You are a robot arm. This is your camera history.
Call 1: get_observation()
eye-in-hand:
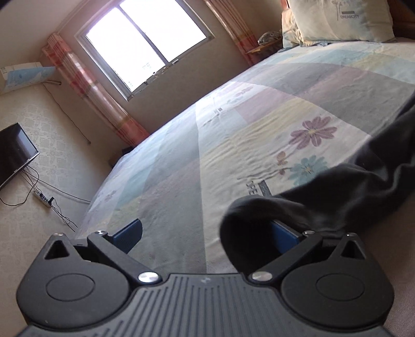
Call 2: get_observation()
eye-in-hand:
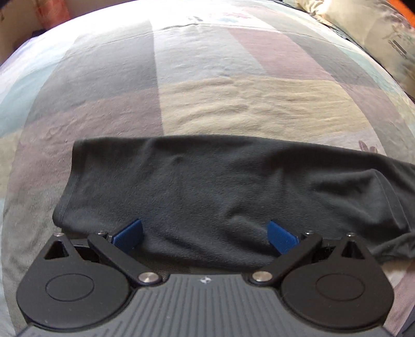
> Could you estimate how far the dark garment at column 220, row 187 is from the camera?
17.4 centimeters
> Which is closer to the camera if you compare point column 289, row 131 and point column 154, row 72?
Point column 289, row 131
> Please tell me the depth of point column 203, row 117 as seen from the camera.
21.6 centimeters
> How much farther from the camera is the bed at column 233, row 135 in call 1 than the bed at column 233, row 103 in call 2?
31.5 centimeters
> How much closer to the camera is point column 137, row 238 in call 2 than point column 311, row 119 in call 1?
24.9 centimeters
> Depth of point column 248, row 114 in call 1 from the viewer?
59.9 centimeters
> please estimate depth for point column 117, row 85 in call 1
225.1 centimeters
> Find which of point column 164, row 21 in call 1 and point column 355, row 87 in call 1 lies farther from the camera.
Point column 164, row 21 in call 1
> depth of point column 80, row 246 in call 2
7.9 centimeters
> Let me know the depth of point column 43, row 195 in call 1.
125.5 centimeters
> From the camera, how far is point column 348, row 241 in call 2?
7.3 centimeters
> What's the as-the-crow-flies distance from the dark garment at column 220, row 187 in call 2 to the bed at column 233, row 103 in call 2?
11.8 centimeters
